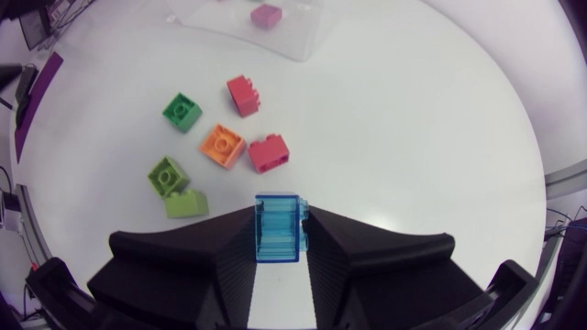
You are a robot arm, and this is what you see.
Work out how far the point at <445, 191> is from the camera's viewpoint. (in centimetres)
Looks like 19.7 cm.

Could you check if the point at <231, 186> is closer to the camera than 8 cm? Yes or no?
No.

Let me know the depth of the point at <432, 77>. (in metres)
Roughly 0.243 m.

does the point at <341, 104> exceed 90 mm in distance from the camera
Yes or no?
Yes.

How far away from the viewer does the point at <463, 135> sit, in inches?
8.6 in.

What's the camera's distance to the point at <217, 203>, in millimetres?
I'd estimate 194 mm.

